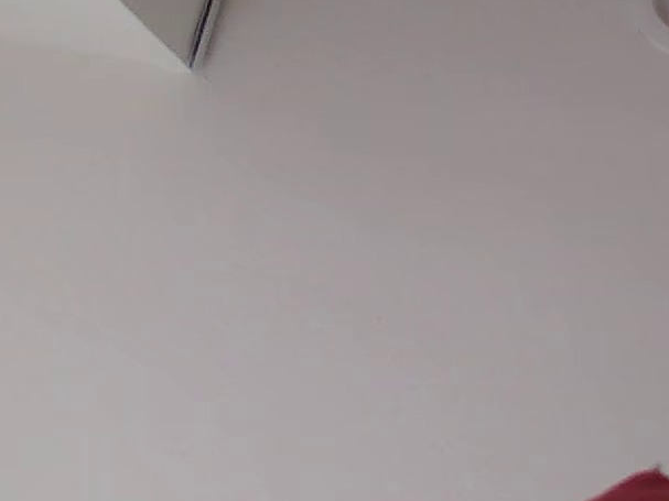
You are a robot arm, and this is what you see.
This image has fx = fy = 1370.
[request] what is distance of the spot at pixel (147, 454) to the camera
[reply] It's 95.9 cm away.
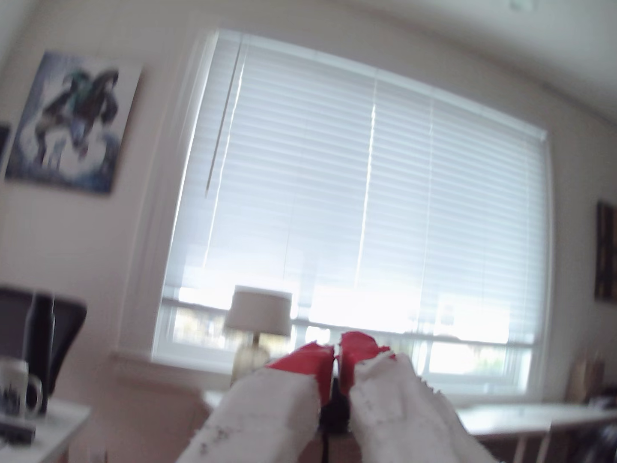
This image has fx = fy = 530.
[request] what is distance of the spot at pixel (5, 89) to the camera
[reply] It's 169.3 cm away.
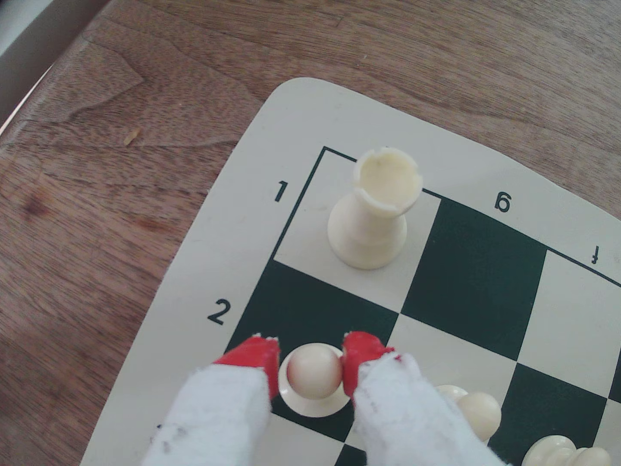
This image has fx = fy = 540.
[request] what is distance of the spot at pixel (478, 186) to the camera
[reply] It's 15.2 cm away.
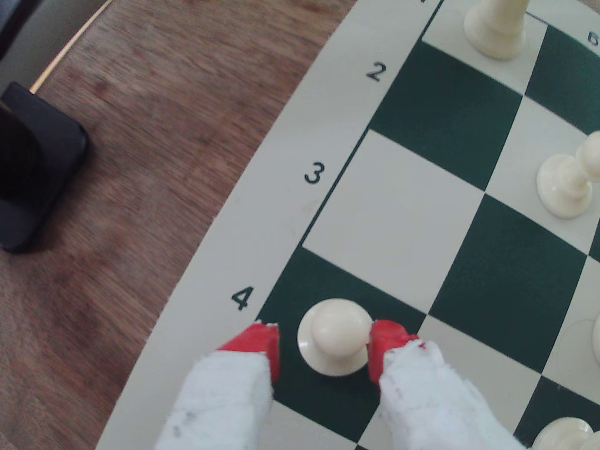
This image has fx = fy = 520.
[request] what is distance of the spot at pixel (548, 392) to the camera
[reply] It's 11.8 cm away.
